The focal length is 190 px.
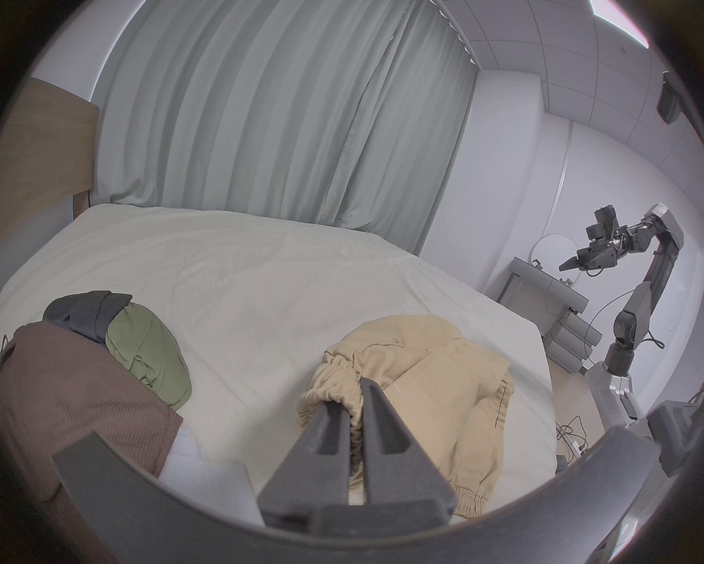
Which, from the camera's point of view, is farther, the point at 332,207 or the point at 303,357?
the point at 332,207

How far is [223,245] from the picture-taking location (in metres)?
0.492

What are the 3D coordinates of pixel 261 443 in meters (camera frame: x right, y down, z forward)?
(-0.087, 0.155, 0.138)

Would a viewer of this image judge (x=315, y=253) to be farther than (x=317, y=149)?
No

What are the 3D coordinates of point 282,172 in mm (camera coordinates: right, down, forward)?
(-405, -644, 980)

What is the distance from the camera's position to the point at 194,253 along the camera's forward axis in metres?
0.393

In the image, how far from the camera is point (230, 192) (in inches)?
34.38

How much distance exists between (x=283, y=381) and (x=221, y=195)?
1067 mm

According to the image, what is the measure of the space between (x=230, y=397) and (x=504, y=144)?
2.781m

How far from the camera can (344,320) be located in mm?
367

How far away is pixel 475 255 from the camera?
1.941m

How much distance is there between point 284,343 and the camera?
267 millimetres

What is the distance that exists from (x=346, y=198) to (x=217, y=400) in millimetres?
1448

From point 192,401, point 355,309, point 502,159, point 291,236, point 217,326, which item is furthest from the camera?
point 502,159

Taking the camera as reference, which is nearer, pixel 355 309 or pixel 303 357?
pixel 303 357

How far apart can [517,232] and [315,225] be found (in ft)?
7.143

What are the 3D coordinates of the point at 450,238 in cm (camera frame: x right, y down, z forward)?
(114.1, -51.2, 202.9)

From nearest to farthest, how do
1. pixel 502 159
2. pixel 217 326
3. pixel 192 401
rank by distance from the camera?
pixel 192 401
pixel 217 326
pixel 502 159

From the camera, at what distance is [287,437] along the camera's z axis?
0.503ft

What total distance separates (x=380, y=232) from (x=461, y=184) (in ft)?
3.835

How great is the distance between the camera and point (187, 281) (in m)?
0.299

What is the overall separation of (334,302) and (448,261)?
207.8 cm

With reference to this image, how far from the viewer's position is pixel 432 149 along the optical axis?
60.15 inches
